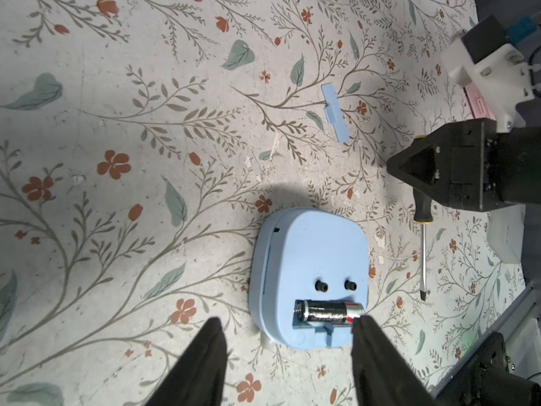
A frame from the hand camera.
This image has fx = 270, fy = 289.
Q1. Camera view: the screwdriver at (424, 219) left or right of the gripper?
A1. My answer: right.

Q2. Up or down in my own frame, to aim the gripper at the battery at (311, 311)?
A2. It's down.

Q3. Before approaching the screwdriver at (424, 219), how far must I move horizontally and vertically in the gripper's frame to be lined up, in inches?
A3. You'd move 5.9 in right and 3.2 in down.

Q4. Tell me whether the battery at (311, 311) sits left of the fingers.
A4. No.

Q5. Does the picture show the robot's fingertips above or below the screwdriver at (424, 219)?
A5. In the picture, the robot's fingertips are below the screwdriver at (424, 219).

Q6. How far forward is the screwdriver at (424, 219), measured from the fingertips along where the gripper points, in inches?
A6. 7.0 in from the fingertips.

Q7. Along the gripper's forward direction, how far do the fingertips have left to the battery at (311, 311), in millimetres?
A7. Around 60 mm to go.

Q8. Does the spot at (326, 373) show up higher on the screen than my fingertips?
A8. No.

